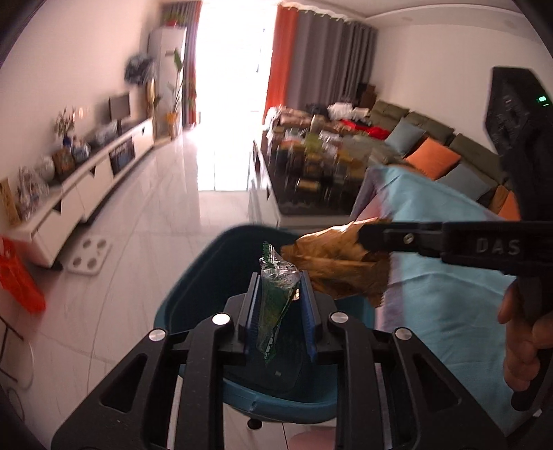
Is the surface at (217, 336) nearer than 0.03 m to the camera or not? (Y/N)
N.
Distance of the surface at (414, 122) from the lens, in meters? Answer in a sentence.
It's 2.018 m away.
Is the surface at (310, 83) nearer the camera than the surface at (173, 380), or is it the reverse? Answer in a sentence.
The surface at (173, 380) is closest.
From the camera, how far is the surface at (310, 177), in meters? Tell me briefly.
Approximately 1.027 m.
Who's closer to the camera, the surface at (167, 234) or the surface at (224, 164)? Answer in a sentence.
The closer one is the surface at (167, 234).
